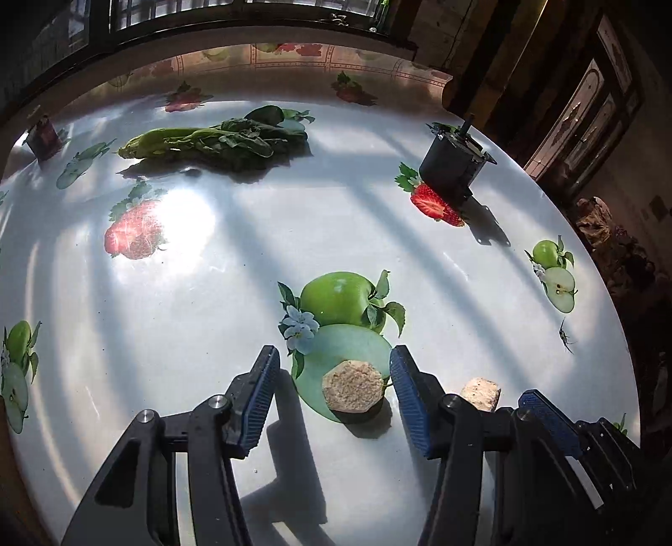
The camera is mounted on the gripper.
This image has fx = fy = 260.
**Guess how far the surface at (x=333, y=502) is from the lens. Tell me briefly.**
The estimated depth of the surface at (x=333, y=502) from the camera is 9.4 centimetres.

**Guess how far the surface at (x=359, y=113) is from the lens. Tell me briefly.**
The estimated depth of the surface at (x=359, y=113) from the camera is 30.4 centimetres.

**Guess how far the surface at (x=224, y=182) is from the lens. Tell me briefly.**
The estimated depth of the surface at (x=224, y=182) from the camera is 18.3 centimetres.

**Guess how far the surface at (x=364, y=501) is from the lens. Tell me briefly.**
The estimated depth of the surface at (x=364, y=501) from the camera is 9.6 centimetres.

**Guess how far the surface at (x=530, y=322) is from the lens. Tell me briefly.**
The estimated depth of the surface at (x=530, y=322) from the camera is 17.9 centimetres.

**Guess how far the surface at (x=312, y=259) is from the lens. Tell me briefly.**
The estimated depth of the surface at (x=312, y=259) from the camera is 16.3 centimetres.

